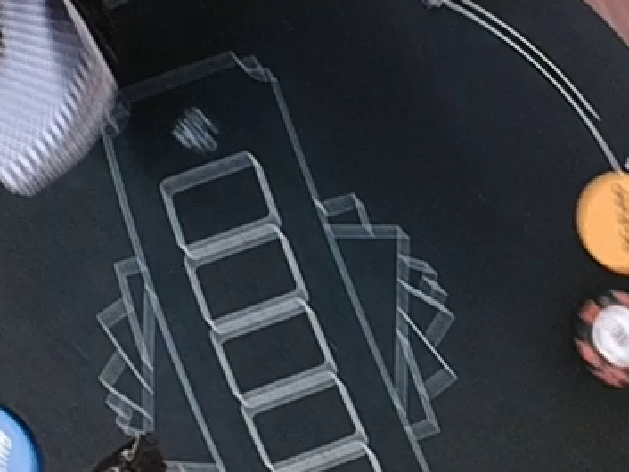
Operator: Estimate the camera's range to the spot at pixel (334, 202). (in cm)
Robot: 27.7 cm
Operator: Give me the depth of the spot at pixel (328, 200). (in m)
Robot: 0.277 m
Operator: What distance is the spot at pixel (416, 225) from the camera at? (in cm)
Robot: 27.6 cm
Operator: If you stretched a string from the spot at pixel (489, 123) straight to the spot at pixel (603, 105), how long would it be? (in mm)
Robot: 65 mm
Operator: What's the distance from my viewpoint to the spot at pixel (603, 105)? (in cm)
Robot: 28.2 cm
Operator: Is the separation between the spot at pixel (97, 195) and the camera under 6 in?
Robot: no
